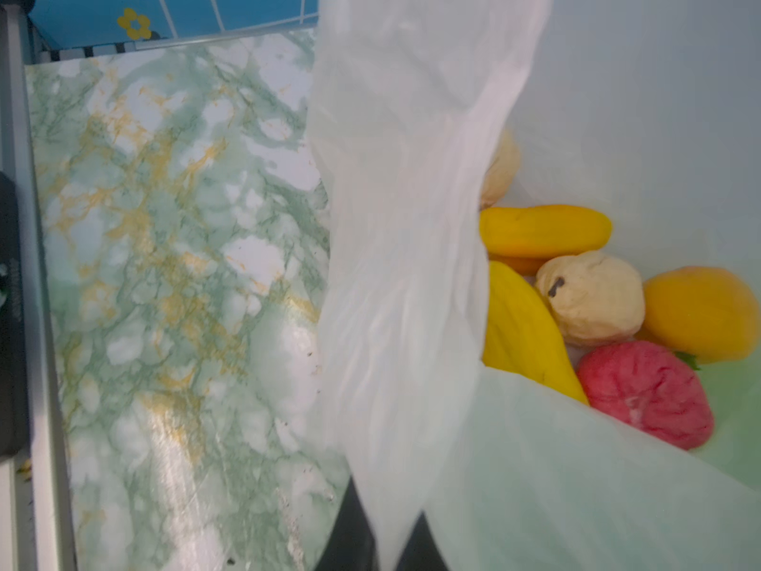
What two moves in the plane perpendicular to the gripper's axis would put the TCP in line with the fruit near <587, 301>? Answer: 14.6 centimeters right; 2.1 centimeters down.
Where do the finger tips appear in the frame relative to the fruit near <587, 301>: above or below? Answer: Below.
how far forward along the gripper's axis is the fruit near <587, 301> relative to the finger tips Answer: 12.6 centimeters.
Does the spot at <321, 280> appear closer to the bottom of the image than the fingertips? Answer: No.
